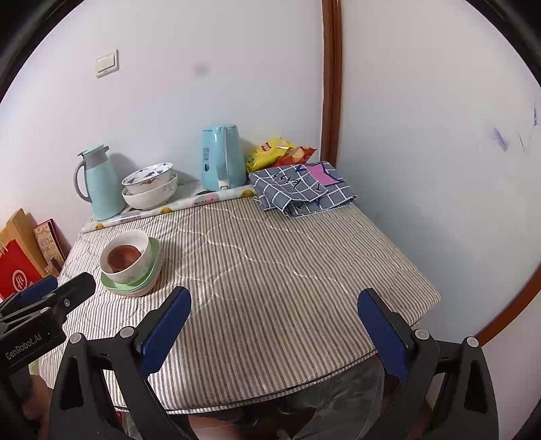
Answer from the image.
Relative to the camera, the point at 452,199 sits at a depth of 36 centimeters.
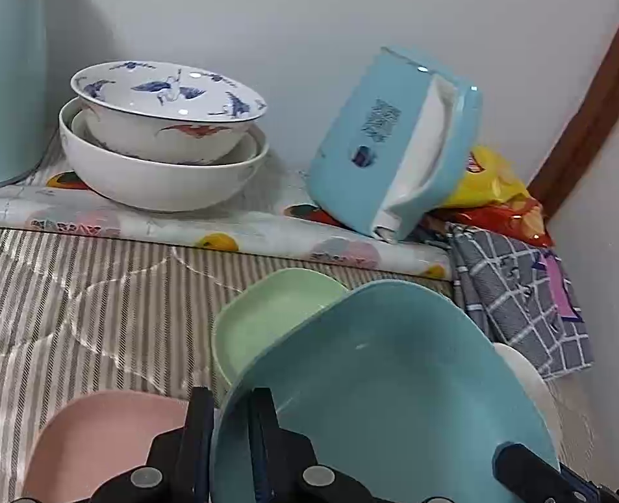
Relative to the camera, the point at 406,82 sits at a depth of 37 centimeters.
